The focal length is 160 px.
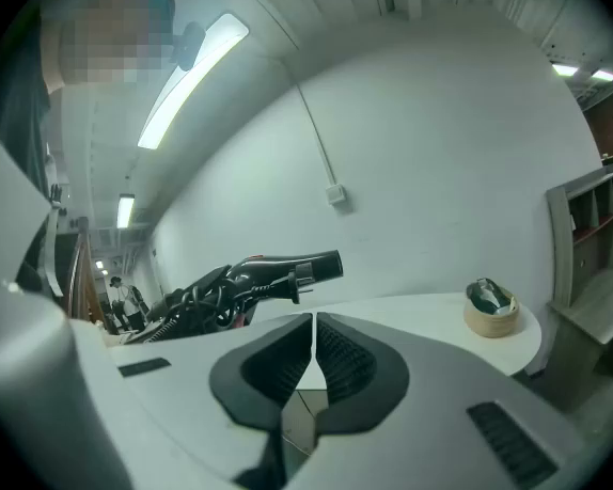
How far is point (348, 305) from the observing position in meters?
0.819

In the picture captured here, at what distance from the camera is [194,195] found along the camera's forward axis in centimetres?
153.6

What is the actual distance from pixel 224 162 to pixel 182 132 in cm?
82.1

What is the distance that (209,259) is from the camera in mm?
1508

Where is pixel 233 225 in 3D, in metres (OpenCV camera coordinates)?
(-0.593, -0.152, 1.249)

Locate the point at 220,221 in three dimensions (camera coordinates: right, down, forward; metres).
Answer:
(-0.758, -0.201, 1.331)

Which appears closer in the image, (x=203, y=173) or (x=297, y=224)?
(x=297, y=224)

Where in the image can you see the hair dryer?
(264, 273)

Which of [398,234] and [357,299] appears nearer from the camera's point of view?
[398,234]

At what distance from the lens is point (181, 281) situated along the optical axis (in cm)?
205.5

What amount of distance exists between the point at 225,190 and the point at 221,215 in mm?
216

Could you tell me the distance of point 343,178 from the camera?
78.3cm

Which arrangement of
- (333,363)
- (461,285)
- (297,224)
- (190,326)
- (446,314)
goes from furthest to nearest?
1. (297,224)
2. (461,285)
3. (446,314)
4. (190,326)
5. (333,363)

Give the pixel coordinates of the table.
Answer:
(425, 315)

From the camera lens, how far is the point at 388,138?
63.9 cm

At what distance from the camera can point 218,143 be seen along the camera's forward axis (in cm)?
125.1

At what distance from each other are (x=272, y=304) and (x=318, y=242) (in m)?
0.602

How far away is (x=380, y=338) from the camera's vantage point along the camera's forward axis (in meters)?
0.070

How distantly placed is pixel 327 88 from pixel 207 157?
1273 millimetres
